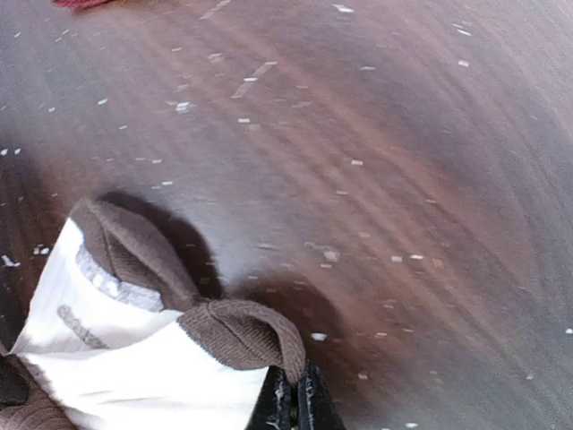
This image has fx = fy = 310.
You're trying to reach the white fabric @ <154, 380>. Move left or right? For the white fabric @ <154, 380>, it's left.
